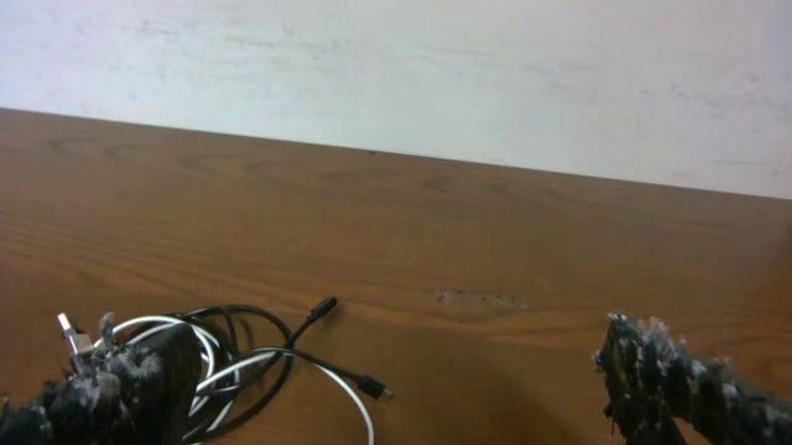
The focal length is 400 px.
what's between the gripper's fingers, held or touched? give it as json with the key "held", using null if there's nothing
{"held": null}
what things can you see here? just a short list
black and white cables, brown wood-grain surface, pale wall-like surface, dark gripper fingers
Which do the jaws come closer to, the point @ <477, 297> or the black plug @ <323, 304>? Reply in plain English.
Pretty sure it's the black plug.
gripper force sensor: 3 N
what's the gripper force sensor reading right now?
3 N
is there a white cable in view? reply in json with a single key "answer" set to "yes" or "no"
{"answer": "yes"}
